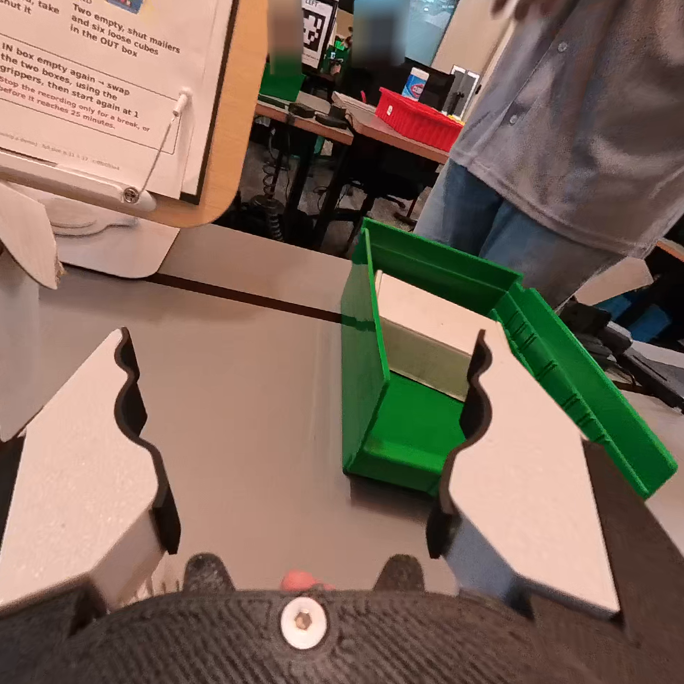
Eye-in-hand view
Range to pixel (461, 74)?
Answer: 305.2 cm
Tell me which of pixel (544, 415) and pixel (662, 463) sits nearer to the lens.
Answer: Pixel (544, 415)
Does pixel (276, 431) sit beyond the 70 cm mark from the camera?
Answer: No
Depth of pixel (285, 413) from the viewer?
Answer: 31.5 cm
